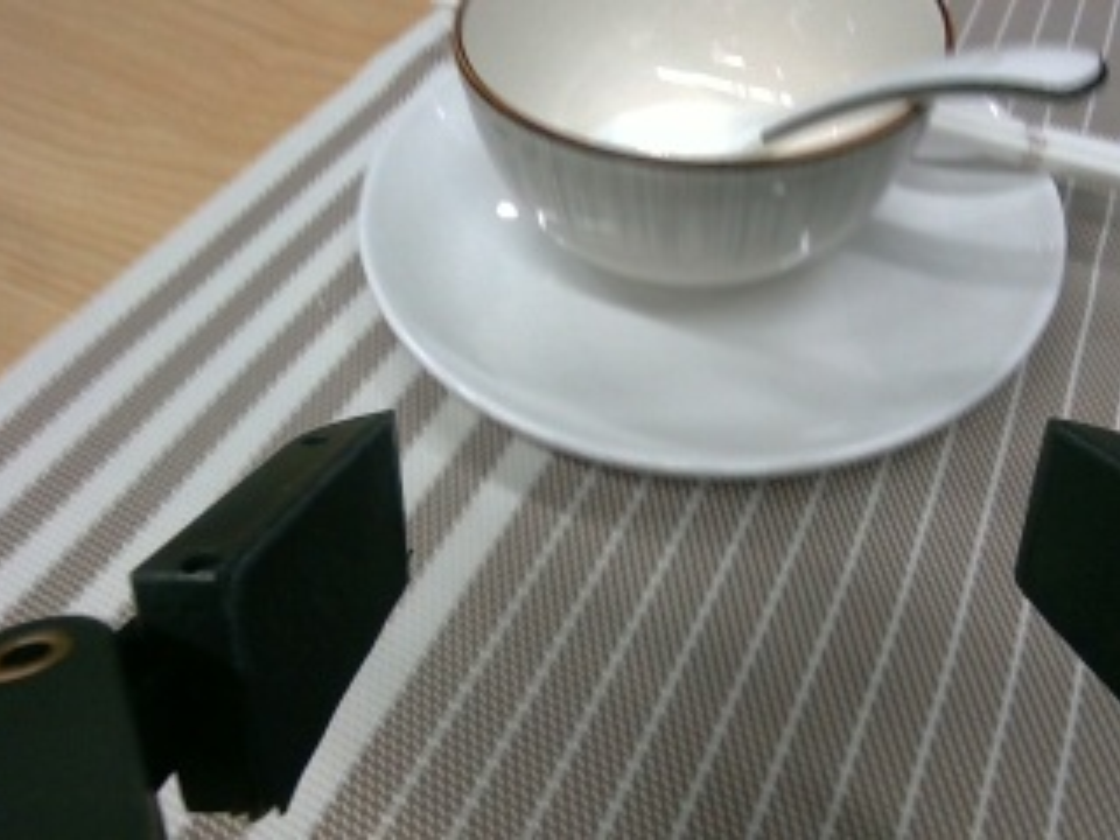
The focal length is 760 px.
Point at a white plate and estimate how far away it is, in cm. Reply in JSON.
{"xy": [789, 376], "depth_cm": 19.8}
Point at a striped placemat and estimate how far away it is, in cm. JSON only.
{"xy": [691, 656], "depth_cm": 16.3}
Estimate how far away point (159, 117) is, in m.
0.275
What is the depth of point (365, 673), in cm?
16.2
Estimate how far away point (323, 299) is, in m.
0.223
